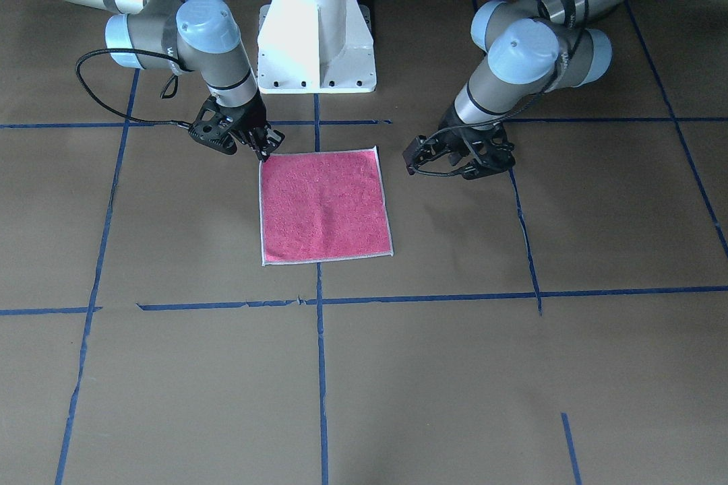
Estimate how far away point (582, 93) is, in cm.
106.5
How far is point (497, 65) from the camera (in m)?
0.60
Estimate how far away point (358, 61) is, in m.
1.05
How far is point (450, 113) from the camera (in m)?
0.71
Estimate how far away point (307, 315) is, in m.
0.82
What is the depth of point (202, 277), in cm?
84.8
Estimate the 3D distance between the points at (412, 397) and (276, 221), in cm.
40.6
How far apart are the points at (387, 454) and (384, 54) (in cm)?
84.5
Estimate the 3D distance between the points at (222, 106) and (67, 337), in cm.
47.1
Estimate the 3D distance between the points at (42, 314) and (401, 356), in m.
0.63
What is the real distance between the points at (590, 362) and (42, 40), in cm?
133.2
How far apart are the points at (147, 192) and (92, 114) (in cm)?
23.4
